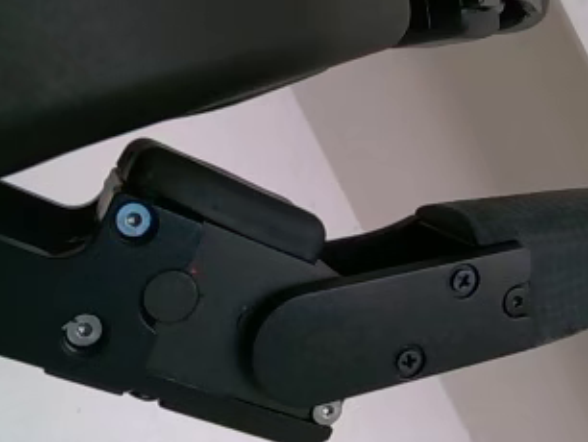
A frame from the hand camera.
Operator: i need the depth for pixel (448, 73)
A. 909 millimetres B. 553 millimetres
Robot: B. 553 millimetres
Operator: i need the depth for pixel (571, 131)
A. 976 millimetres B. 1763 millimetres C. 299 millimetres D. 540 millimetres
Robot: D. 540 millimetres
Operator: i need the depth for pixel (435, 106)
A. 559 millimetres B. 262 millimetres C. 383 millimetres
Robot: A. 559 millimetres
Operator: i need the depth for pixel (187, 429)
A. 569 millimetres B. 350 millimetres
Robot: B. 350 millimetres
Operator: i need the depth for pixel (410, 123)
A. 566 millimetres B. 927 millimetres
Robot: A. 566 millimetres
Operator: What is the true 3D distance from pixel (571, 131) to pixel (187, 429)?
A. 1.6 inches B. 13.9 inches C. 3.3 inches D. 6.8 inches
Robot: B. 13.9 inches
